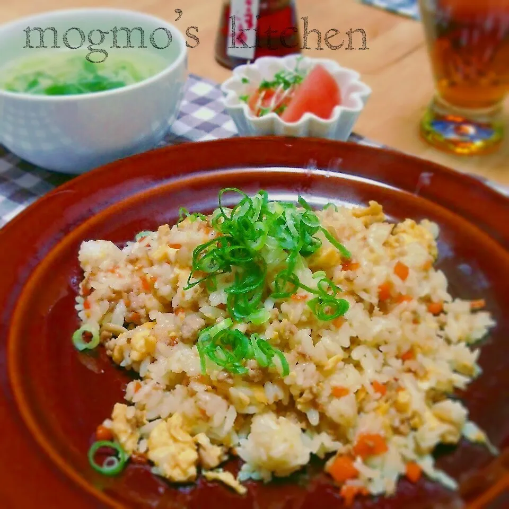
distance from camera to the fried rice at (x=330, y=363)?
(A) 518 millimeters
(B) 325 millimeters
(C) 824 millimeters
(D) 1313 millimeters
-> (B) 325 millimeters
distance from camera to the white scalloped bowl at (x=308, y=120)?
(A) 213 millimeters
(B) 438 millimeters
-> (B) 438 millimeters
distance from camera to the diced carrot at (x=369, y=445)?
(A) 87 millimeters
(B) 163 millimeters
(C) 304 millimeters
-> (C) 304 millimeters
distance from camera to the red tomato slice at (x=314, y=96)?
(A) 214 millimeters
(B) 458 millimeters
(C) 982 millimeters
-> (B) 458 millimeters
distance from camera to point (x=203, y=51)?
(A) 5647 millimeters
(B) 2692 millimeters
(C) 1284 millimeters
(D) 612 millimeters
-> (D) 612 millimeters
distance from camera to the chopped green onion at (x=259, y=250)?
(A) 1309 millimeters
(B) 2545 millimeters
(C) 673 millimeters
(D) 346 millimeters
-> (D) 346 millimeters
